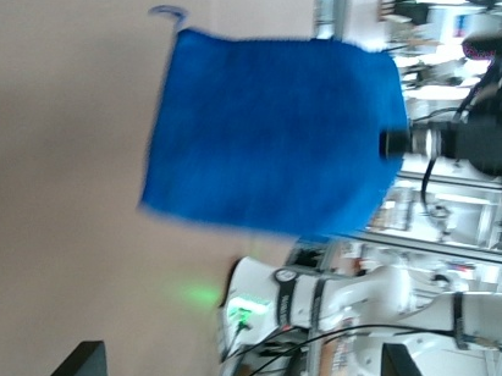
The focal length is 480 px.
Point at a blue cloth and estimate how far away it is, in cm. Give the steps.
Location: (271, 123)
Edges: (157, 114), (377, 148)
Size in pixels = sqrt((377 - 157)^2 + (148 - 114)^2) = 223 px
Actual size ≈ 15.0 cm
Depth = focal length * actual size / size in pixels = 480 * 15.0 / 223 = 32.3 cm
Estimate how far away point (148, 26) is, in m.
0.60
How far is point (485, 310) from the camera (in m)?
0.81
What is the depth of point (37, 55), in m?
0.43
